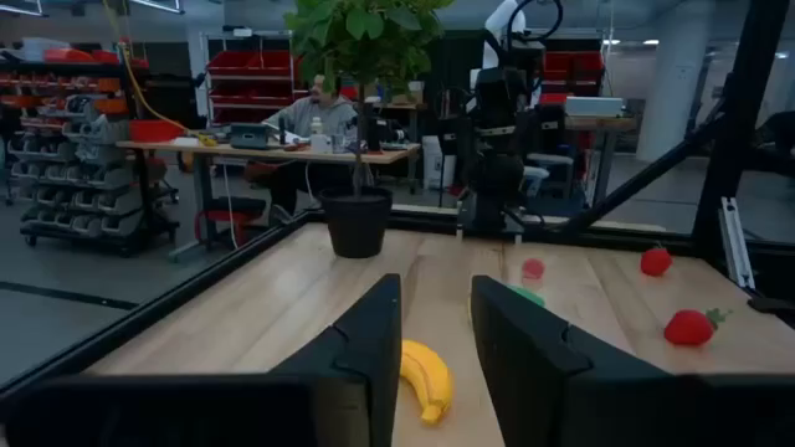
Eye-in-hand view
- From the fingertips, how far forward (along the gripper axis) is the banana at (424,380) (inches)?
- roughly 7 inches
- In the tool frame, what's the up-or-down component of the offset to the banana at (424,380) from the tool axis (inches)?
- down by 7 inches
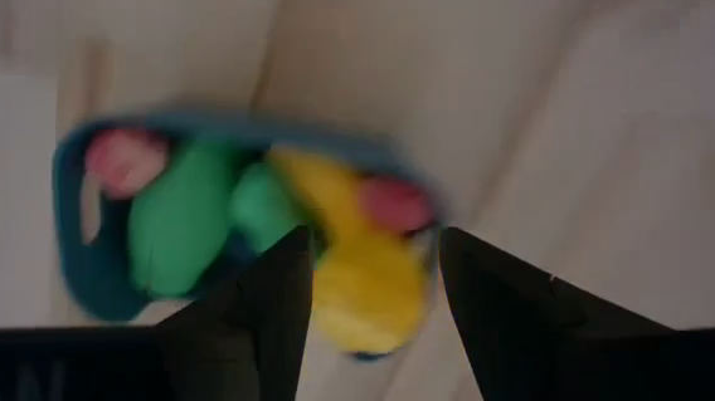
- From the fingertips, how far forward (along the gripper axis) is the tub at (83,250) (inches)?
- roughly 2 inches
